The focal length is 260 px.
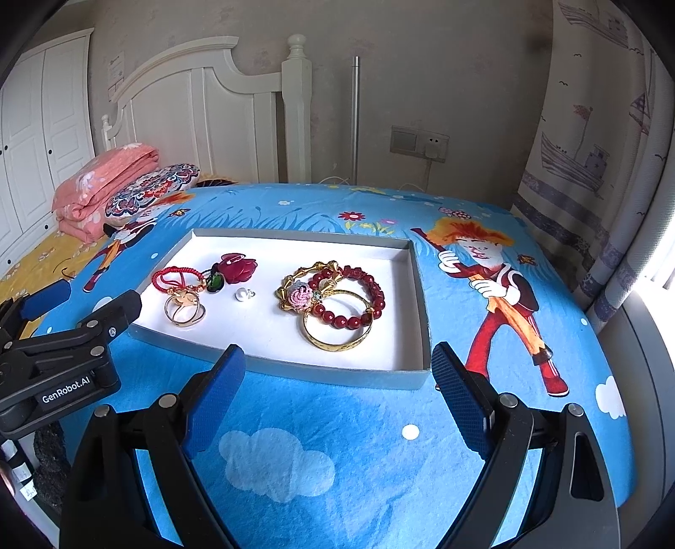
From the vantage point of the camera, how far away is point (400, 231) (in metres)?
0.37

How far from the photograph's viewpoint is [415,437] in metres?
0.16

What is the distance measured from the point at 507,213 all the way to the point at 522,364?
39.6 cm

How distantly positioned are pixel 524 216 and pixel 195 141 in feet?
3.81

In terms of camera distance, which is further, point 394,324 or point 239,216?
point 239,216

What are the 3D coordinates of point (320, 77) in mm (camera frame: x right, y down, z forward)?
(-59, -631, 637)

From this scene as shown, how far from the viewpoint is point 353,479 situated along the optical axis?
0.438 ft

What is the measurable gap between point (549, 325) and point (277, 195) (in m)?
0.48

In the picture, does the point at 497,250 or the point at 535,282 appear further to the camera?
the point at 497,250

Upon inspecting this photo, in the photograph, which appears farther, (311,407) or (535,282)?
(535,282)

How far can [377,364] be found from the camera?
0.20m

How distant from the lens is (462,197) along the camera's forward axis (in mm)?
732

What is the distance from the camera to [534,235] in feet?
1.35

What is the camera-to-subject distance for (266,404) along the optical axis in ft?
0.57

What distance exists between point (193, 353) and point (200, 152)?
3.330 feet

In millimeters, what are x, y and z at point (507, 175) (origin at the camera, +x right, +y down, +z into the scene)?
(518, -318, 634)

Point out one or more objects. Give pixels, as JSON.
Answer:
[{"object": "plain gold bangle", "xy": [338, 327]}, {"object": "ornate gold bracelet", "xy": [295, 281]}, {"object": "dark red bead bracelet", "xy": [379, 304]}]

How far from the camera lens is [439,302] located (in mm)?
261
